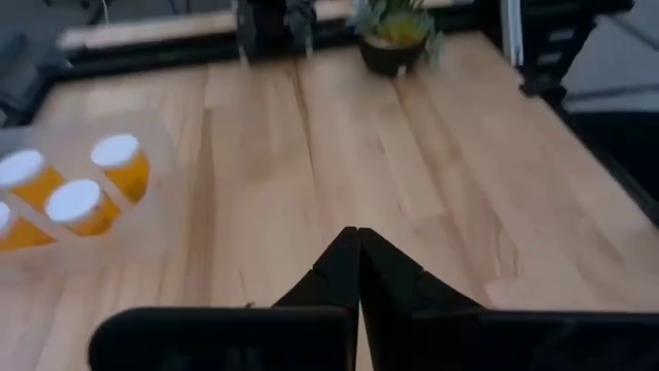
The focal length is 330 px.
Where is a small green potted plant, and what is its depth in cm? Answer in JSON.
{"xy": [394, 25], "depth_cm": 45.6}
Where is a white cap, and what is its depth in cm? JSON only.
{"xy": [115, 149], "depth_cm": 33.0}
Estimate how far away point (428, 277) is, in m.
0.072
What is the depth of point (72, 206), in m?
0.284
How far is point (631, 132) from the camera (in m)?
0.439
